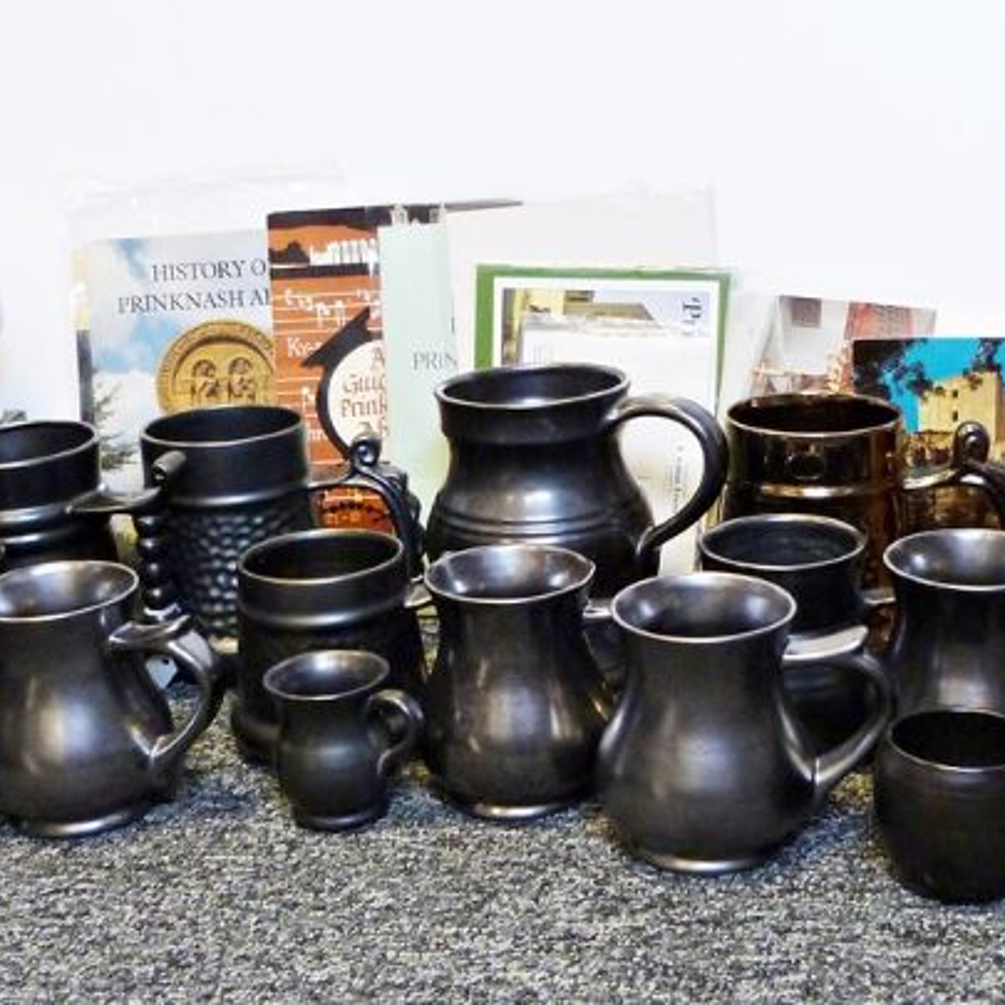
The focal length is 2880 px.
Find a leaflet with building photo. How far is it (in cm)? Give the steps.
Location: (624, 341)
Edge pixels: (532, 266), (701, 475)
Apparent size = sqrt((701 - 532)^2 + (475 - 266)^2) = 269 px
True size: about 12.9 cm
Distance from the camera = focal length * true size / apparent size = 2880 * 12.9 / 269 = 138.1 cm
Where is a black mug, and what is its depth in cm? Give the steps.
Location: (239, 502)
Edge pixels: (137, 547), (380, 445)
Apparent size = sqrt((380 - 137)^2 + (547 - 445)^2) = 264 px
True size: about 11.8 cm
Distance from the camera = focal length * true size / apparent size = 2880 * 11.8 / 264 = 128.7 cm
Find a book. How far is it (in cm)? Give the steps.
Location: (333, 336)
Edge pixels: (328, 209), (341, 524)
Apparent size = sqrt((341 - 328)^2 + (524 - 209)^2) = 315 px
True size: about 15.5 cm
Distance from the camera = focal length * true size / apparent size = 2880 * 15.5 / 315 = 141.7 cm
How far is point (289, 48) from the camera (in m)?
1.408
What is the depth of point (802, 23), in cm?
137.3
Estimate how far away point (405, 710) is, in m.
1.180
